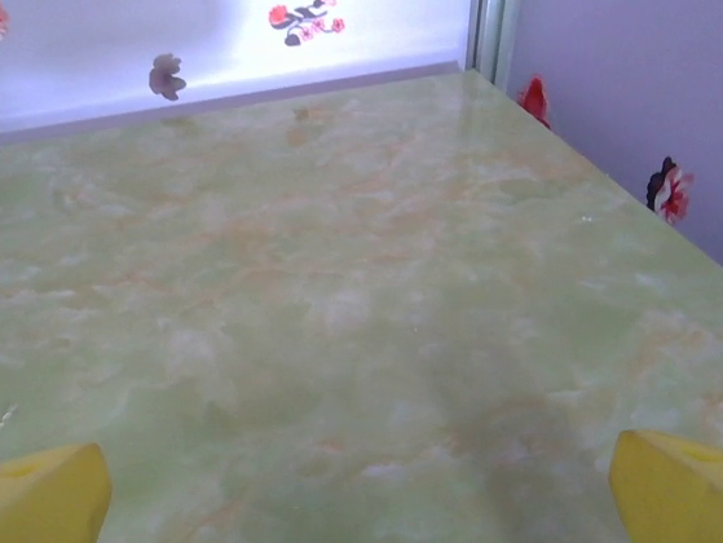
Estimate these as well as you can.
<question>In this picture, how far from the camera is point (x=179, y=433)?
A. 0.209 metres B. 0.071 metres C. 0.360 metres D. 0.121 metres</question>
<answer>A</answer>
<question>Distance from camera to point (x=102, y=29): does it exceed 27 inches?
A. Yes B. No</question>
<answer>B</answer>
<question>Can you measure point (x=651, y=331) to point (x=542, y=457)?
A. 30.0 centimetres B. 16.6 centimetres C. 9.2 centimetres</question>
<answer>C</answer>
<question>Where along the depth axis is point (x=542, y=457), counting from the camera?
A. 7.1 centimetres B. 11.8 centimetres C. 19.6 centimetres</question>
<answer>C</answer>
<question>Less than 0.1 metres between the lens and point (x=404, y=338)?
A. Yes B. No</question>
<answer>B</answer>
